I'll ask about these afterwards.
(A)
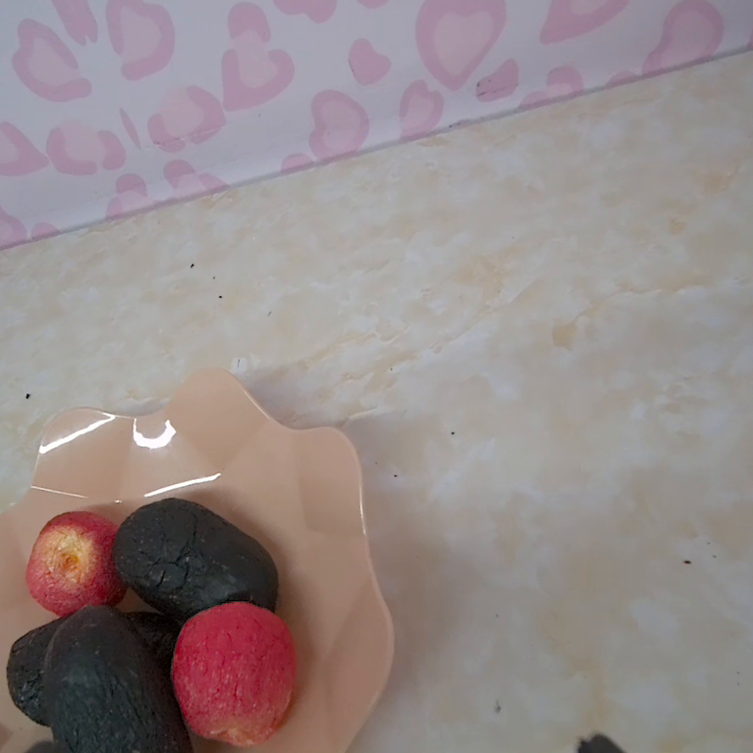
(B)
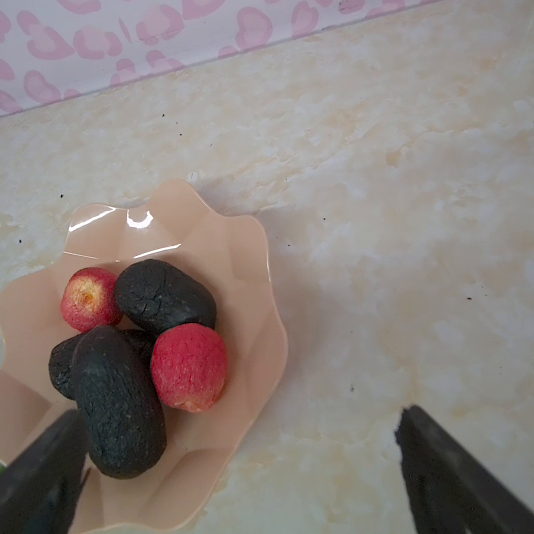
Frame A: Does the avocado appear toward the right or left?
left
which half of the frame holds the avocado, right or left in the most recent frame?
left
